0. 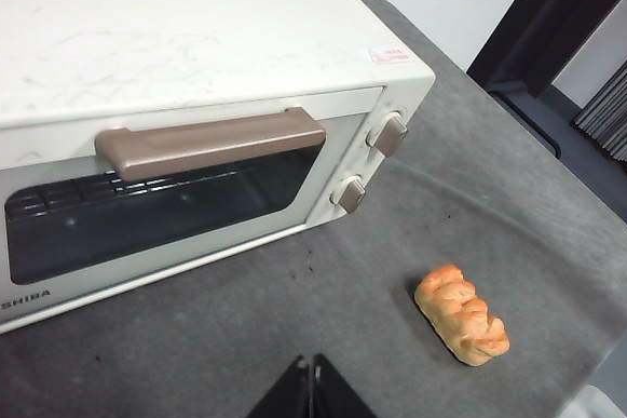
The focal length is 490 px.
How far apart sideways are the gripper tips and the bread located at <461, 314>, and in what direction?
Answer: 14.8 centimeters right
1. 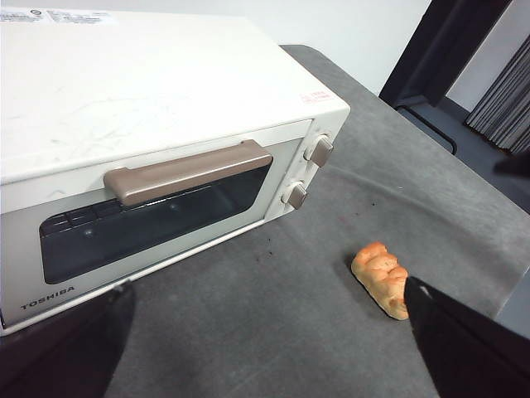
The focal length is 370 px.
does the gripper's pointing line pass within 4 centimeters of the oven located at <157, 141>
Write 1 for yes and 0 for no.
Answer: 0
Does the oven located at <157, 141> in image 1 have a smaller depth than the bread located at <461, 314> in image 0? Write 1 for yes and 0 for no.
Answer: 1
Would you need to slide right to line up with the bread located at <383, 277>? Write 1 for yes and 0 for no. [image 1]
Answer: 1
